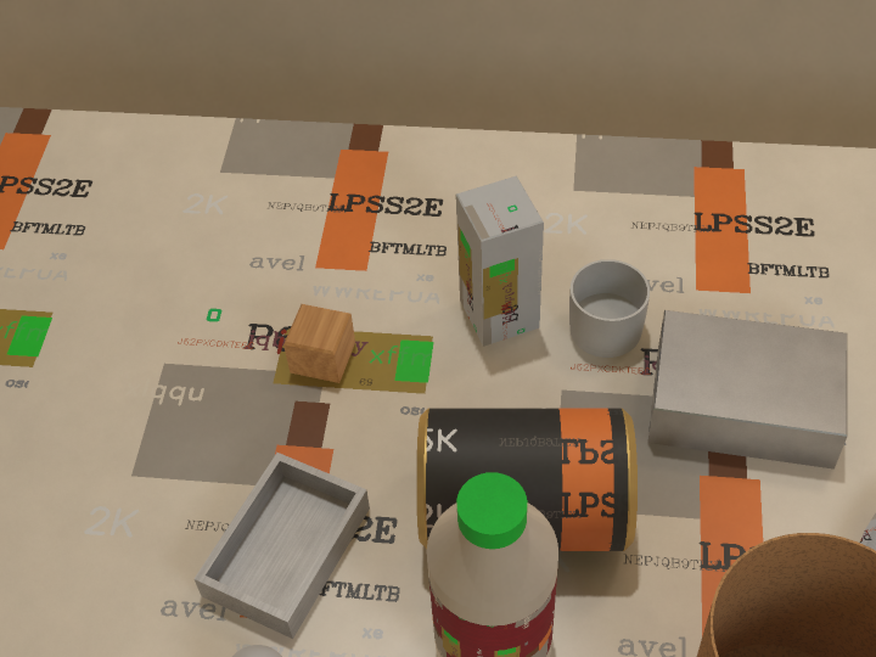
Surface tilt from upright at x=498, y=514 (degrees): 90
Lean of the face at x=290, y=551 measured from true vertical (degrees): 90
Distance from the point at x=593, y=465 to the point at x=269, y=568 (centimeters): 18.3
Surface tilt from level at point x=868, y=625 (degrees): 90
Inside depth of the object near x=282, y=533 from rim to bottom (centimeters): 1.6
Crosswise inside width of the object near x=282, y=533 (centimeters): 4.8
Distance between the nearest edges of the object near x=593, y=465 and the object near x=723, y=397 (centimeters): 2.0
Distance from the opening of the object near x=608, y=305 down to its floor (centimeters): 2.9
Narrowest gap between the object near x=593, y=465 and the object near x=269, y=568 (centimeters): 3.0
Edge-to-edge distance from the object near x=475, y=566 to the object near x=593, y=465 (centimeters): 0.7
